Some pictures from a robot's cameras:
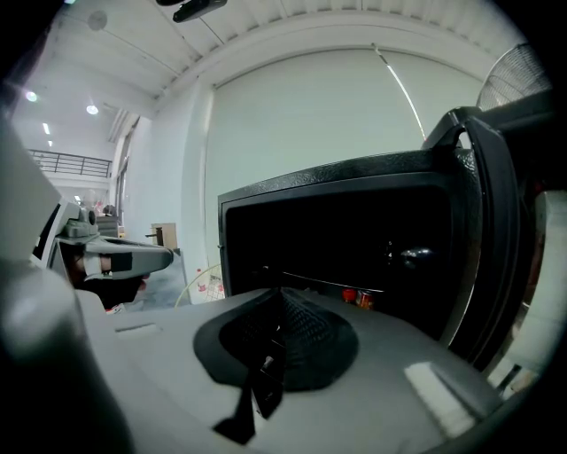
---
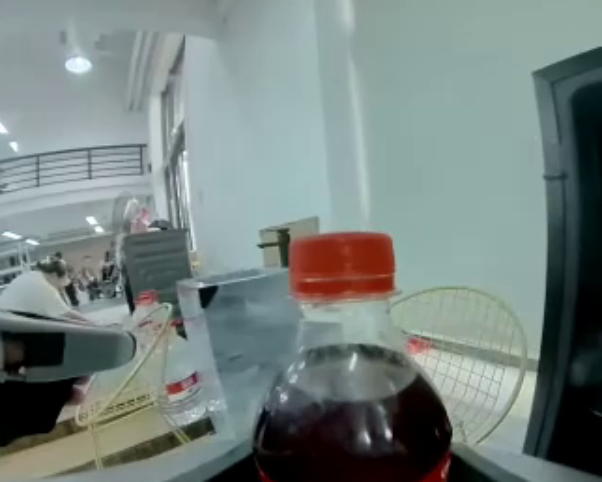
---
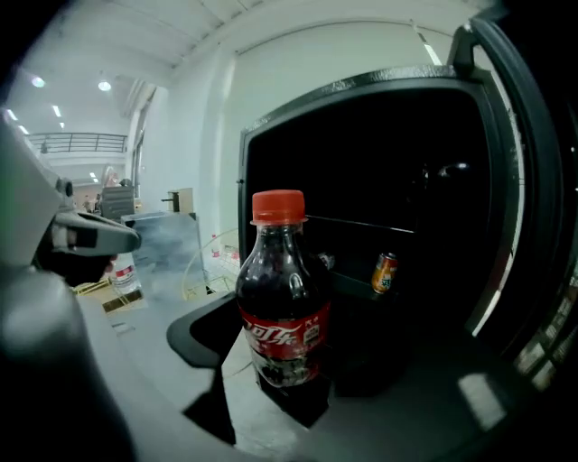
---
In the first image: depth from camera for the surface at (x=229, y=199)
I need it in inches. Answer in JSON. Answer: {"value_in": 10.2}
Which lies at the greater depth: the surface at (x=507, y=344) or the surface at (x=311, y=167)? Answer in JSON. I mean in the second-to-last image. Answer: {"value": "surface at (x=311, y=167)"}
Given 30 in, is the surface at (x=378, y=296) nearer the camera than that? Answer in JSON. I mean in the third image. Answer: {"value": true}
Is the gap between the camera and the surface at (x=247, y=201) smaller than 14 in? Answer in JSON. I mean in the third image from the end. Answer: {"value": true}
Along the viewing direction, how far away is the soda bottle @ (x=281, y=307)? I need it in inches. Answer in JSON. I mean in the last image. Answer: {"value_in": 2.3}
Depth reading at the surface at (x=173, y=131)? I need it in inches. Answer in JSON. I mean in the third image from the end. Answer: {"value_in": 39.8}
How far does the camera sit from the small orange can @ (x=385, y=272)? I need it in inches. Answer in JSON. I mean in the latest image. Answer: {"value_in": 12.7}
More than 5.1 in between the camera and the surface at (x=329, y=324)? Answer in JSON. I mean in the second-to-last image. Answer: {"value": false}
